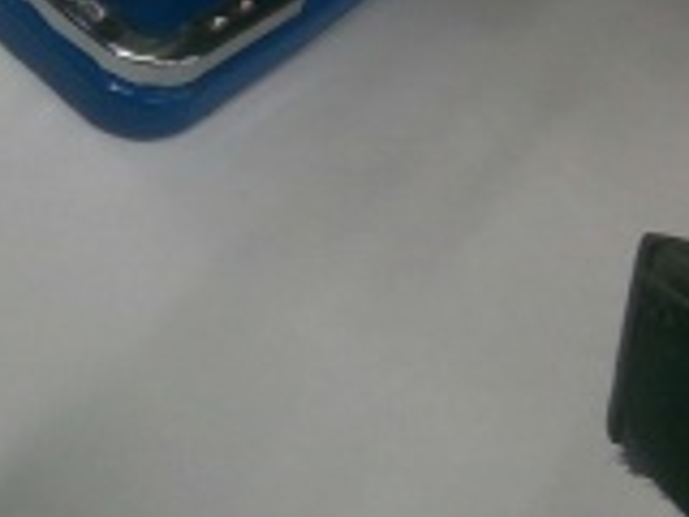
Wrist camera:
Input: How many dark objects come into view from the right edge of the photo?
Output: Just one.
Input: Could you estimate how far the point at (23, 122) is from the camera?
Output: 17.8 centimeters
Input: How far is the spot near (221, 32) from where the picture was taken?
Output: 18.6 centimeters
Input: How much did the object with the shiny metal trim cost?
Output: The photo can't tell us that.
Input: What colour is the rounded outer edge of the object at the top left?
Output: The rounded outer edge is blue.
